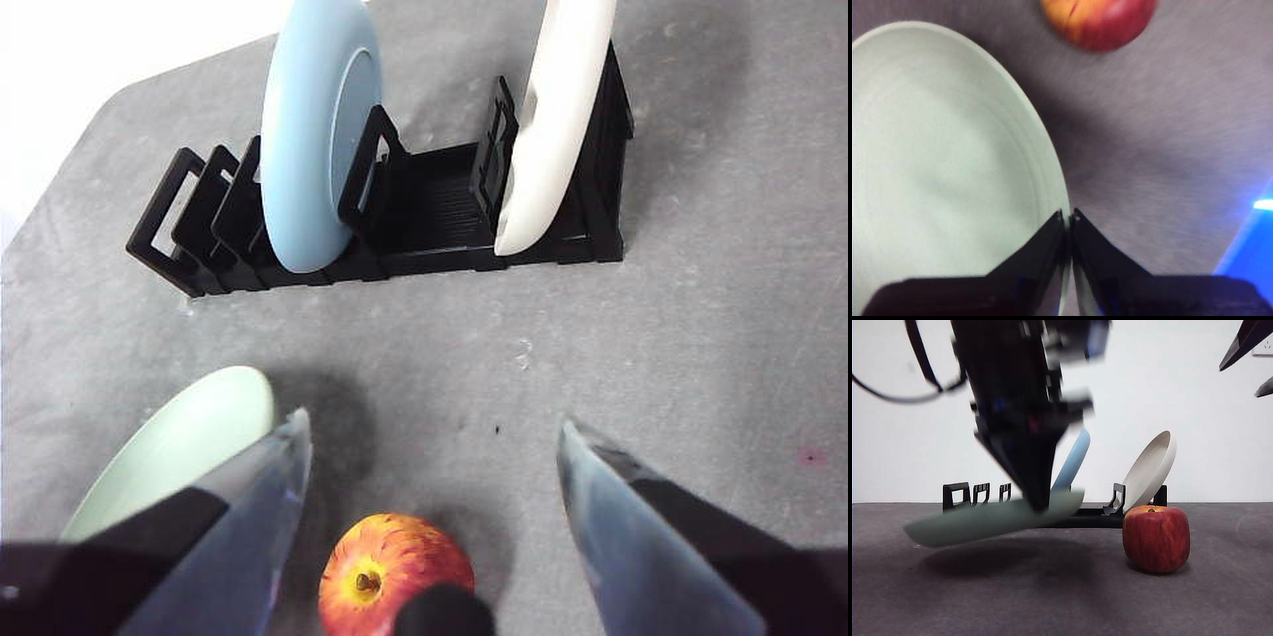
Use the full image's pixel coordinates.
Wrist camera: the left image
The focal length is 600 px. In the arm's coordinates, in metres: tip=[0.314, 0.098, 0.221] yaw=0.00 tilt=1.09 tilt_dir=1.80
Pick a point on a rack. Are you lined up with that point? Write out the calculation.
Rack: at (409, 220)
Spot straight below the gripper: (607, 622)
Offset right in the picture ≈ -0.100 m
Offset up in the picture ≈ 0.293 m
Picture right, in the arm's axes = (cos(yaw), sin(yaw)) = (cos(0.00), sin(0.00)) = (1.000, 0.000)
Picture up, in the arm's axes = (-sin(yaw), cos(yaw)) = (0.000, 1.000)
Move = offset right × picture right + offset up × picture up = -0.100 × (1.000, 0.000) + 0.293 × (0.000, 1.000) = (-0.100, 0.293) m
Goal = tip + move = (0.314, 0.098) + (-0.100, 0.293) = (0.214, 0.391) m
Distance to move = √((-0.100)² + 0.293²) = 0.310 m
Lined up (within 0.02 m)? 0.310 ≥ 0.02, so no
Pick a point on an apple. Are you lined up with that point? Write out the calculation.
Apple: at (394, 575)
Spot straight below the gripper: (607, 622)
Offset right in the picture ≈ -0.082 m
Offset up in the picture ≈ 0.014 m
Picture right, in the arm's axes = (cos(yaw), sin(yaw)) = (cos(0.00), sin(0.00)) = (1.000, 0.000)
Picture up, in the arm's axes = (-sin(yaw), cos(yaw)) = (0.000, 1.000)
Move = offset right × picture right + offset up × picture up = -0.082 × (1.000, 0.000) + 0.014 × (0.000, 1.000) = (-0.082, 0.014) m
Goal = tip + move = (0.314, 0.098) + (-0.082, 0.014) = (0.232, 0.112) m
Distance to move = √((-0.082)² + 0.014²) = 0.083 m
Lined up (within 0.02 m)? 0.083 ≥ 0.02, so no
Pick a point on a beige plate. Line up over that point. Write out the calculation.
Beige plate: at (556, 118)
Spot straight below the gripper: (607, 622)
Offset right in the picture ≈ 0.036 m (as if seen from straight overhead; perspective puts the point's pixel left of the landing spot)
Offset up in the picture ≈ 0.170 m
Picture right, in the arm's axes = (cos(yaw), sin(yaw)) = (cos(0.00), sin(0.00)) = (1.000, 0.000)
Picture up, in the arm's axes = (-sin(yaw), cos(yaw)) = (0.000, 1.000)
Move = offset right × picture right + offset up × picture up = 0.036 × (1.000, 0.000) + 0.170 × (0.000, 1.000) = (0.036, 0.170) m
Goal = tip + move = (0.314, 0.098) + (0.036, 0.170) = (0.350, 0.268) m
Distance to move = √(0.036² + 0.170²) = 0.174 m
Lined up before moving (within 0.02 m)? 0.174 ≥ 0.02, so no
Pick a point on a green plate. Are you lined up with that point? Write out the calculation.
Green plate: at (173, 450)
Spot straight below the gripper: (607, 622)
Offset right in the picture ≈ -0.281 m
Offset up in the picture ≈ 0.129 m
Picture right, in the arm's axes = (cos(yaw), sin(yaw)) = (cos(0.00), sin(0.00)) = (1.000, 0.000)
Picture up, in the arm's axes = (-sin(yaw), cos(yaw)) = (0.000, 1.000)
Move = offset right × picture right + offset up × picture up = -0.281 × (1.000, 0.000) + 0.129 × (0.000, 1.000) = (-0.281, 0.129) m
Goal = tip + move = (0.314, 0.098) + (-0.281, 0.129) = (0.033, 0.227) m
Distance to move = √((-0.281)² + 0.129²) = 0.309 m
Lined up (within 0.02 m)? 0.309 ≥ 0.02, so no
